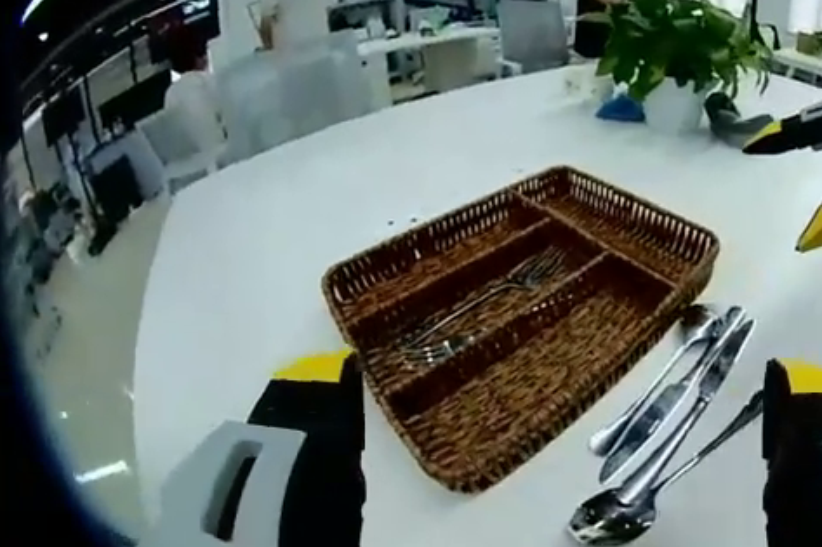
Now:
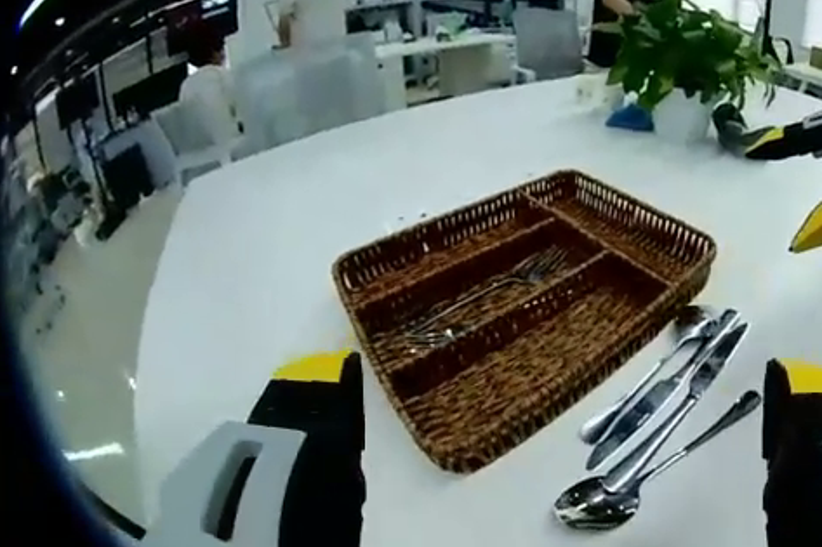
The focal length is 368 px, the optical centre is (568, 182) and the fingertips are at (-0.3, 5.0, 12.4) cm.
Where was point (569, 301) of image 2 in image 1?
[569, 306]
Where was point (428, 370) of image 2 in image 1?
[428, 388]
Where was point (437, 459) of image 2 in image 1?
[443, 481]
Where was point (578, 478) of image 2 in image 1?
[592, 493]
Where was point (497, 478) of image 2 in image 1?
[507, 497]
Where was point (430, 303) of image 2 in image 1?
[424, 314]
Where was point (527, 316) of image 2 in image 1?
[527, 324]
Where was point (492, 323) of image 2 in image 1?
[492, 335]
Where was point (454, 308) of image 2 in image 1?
[451, 318]
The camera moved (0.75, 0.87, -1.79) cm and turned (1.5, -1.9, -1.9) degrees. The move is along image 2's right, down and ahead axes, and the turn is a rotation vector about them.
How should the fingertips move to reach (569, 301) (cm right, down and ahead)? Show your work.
Same point in image 1: (569, 306)
Lens distortion: small
Corrected for the turn = (569, 306) rotated by (-1.5, 1.9, 1.9) degrees = (577, 317)
Shift in y = 317 - 301 = 16 px
Pixels from centre = 317 - 182 = 135 px
Depth = (focal length × move down - pixels from centre × move ahead) / shift = (368 × 0.87 - 135 × (-1.79)) / 16 = (320.16 - (-241.65)) / 16 = 561.81 / 16 = 35.1 cm
Right of the camera ≈ 0.1 cm
Down from the camera ≈ 11.8 cm
From the fingertips = (right, down, depth) - fingertips = (0.1, 11.8, 35.1) - (-0.3, 5.0, 12.4) = (0.4, 6.8, 22.7) cm
Between the fingers? no
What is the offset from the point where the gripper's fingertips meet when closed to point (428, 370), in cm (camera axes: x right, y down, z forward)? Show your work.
Same point in image 1: (428, 388)
Lens distortion: too large to triangulate
Estimated depth ≈ 24.9 cm
Right of the camera ≈ -11.1 cm
Down from the camera ≈ 14.9 cm
From the fingertips = (right, down, depth) - fingertips = (-11.1, 14.9, 24.9) - (-0.3, 5.0, 12.4) = (-10.8, 9.9, 12.5) cm
Between the fingers? no
